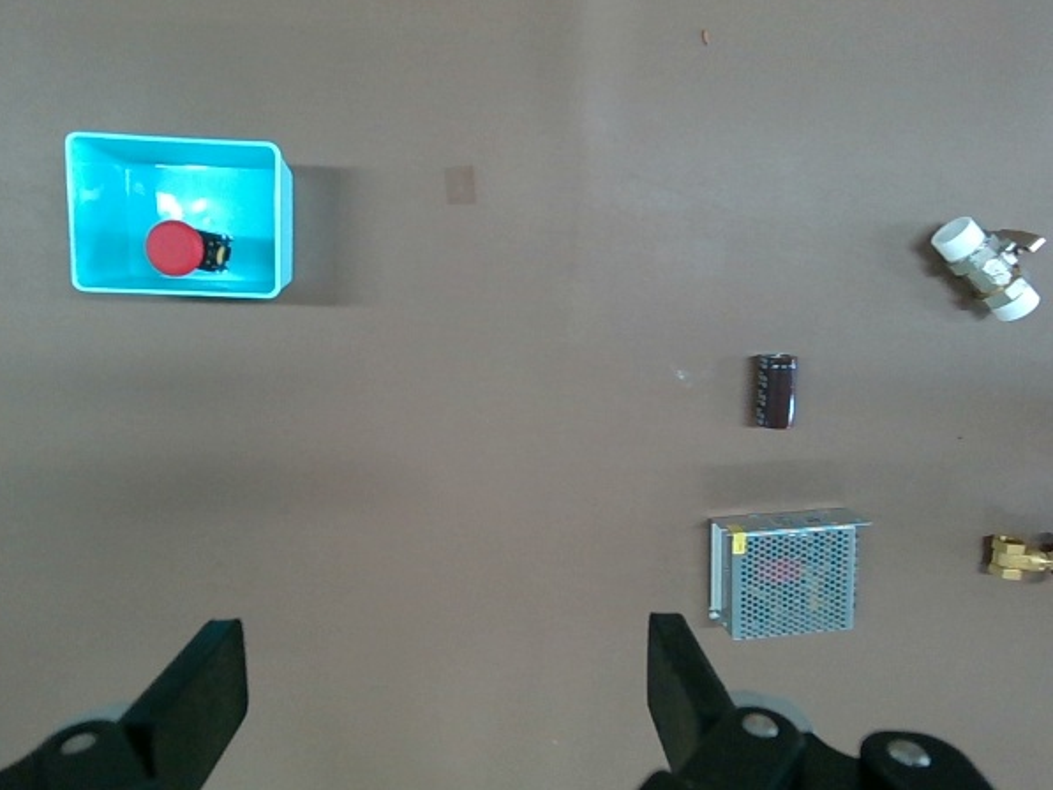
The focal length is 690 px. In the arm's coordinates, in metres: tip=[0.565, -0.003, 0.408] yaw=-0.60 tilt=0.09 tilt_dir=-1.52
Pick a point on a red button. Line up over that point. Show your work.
Red button: pixel (177, 247)
Where the gripper would land: (454, 368)
Error right in the picture ≈ -0.190 m
Error up in the picture ≈ 0.102 m
Picture right, in the arm's axes = (cos(yaw), sin(yaw)) = (cos(-0.60), sin(-0.60)) = (0.825, -0.565)
Picture up, in the arm's axes = (-sin(yaw), cos(yaw)) = (0.565, 0.825)
Move = error right × picture right + error up × picture up = -0.190 × (0.825, -0.565) + 0.102 × (0.565, 0.825) = (-0.099, 0.191) m
New position = tip + move = (0.565, -0.003) + (-0.099, 0.191) = (0.466, 0.188) m
Distance to move = √((-0.099)² + 0.191²) = 0.215 m
Lined up already (within 0.02 m)? 0.215 ≥ 0.02, so no
